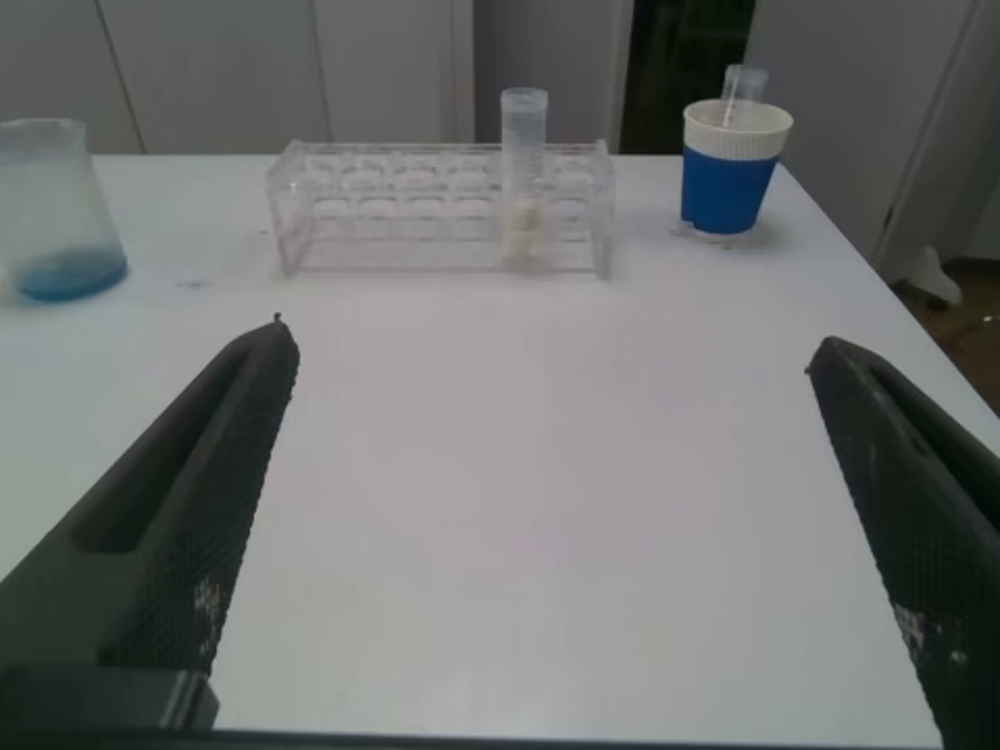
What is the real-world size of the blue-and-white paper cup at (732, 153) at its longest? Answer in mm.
I'd put the blue-and-white paper cup at (732, 153) at 94mm.
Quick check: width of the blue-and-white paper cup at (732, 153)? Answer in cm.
It's about 6.2cm across.
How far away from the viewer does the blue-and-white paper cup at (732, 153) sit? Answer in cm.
I'd estimate 48.2cm.
